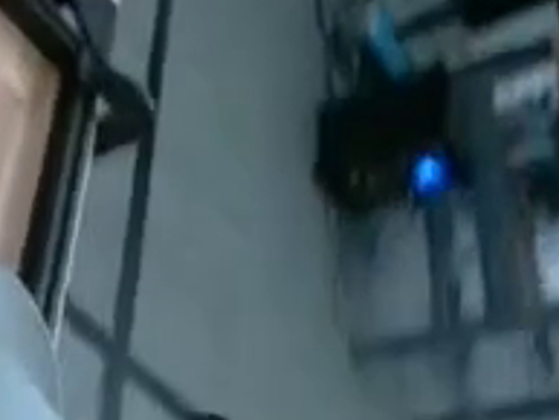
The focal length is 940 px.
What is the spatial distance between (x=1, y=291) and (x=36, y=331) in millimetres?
26

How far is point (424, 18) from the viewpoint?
4.71m

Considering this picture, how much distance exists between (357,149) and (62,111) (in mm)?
3054

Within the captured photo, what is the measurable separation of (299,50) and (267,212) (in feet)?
3.25

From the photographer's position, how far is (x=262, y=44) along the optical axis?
11.646 feet

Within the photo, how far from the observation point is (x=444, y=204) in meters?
3.74

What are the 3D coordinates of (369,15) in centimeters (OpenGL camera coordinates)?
(34.9, 82.0, -436.0)

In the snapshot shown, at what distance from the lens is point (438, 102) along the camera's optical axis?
3.58 m

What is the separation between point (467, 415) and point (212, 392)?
1.59 meters

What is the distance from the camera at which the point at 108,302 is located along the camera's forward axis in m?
2.16

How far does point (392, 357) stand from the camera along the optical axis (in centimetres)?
354.5

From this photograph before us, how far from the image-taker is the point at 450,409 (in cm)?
386.7

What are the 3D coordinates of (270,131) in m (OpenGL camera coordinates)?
(-0.044, 0.263, -3.359)

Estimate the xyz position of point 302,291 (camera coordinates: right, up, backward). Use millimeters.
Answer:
(64, -266, -3206)

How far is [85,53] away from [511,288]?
2875mm

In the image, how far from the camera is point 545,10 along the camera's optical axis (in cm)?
436.5

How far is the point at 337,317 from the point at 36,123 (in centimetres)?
287.3

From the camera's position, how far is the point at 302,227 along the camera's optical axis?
3.37m
